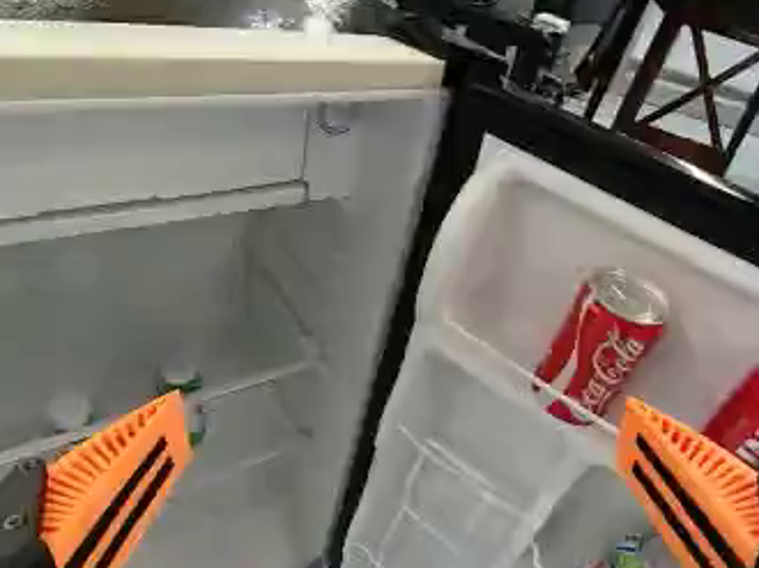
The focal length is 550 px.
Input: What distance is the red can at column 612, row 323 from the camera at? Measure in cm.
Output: 33.7 centimetres
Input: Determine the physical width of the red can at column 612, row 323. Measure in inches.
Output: 2.0 inches
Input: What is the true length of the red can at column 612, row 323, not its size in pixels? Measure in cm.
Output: 9.2 centimetres
